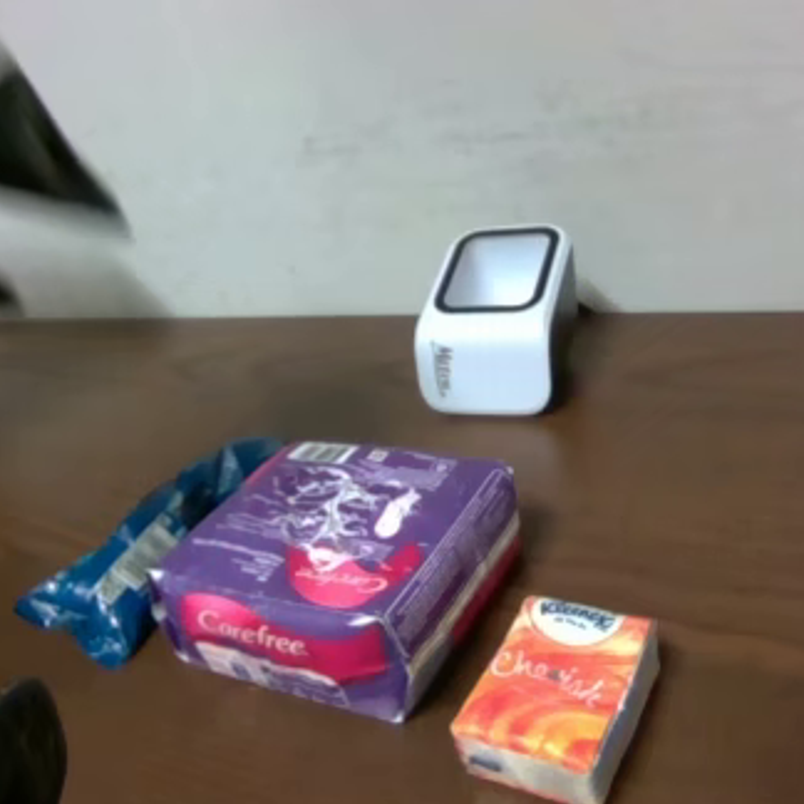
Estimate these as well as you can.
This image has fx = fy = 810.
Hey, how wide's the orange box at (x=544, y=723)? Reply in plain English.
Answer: Close to 5.4 cm.
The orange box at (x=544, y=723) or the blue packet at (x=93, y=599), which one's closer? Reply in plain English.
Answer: Pretty sure it's the orange box.
